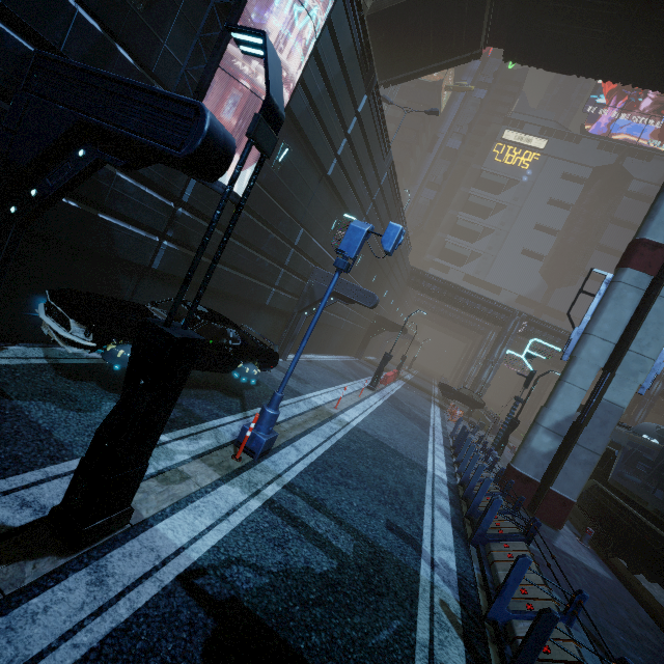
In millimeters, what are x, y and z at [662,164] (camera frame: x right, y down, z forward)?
(66313, -33625, 66625)

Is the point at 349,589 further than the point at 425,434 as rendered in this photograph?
No

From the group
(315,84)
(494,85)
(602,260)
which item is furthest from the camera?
(494,85)

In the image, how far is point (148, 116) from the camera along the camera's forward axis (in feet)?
13.7

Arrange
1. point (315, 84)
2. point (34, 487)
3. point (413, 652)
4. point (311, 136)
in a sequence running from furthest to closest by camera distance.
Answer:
point (311, 136)
point (315, 84)
point (413, 652)
point (34, 487)

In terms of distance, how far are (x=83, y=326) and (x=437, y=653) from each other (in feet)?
23.4

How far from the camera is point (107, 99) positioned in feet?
14.6

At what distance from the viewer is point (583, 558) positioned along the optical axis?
10.1m

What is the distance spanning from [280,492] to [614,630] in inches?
304

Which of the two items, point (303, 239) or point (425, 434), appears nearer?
point (303, 239)

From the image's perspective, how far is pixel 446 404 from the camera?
32500 millimetres

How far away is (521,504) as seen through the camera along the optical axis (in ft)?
27.2

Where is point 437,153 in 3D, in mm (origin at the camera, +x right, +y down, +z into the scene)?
(23313, -39621, 73500)

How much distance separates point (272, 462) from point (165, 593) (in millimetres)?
3553

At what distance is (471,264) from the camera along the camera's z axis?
249 ft

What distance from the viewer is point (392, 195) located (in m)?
23.6

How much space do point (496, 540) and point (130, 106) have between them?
10267mm

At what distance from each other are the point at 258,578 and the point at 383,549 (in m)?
2.65

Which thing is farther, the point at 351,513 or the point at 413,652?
the point at 351,513

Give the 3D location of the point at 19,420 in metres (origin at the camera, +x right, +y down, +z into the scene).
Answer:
(-4.52, 1.28, 4.79)

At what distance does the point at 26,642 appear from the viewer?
104 inches

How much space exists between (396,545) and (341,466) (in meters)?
2.40

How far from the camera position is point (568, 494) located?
11.3 meters
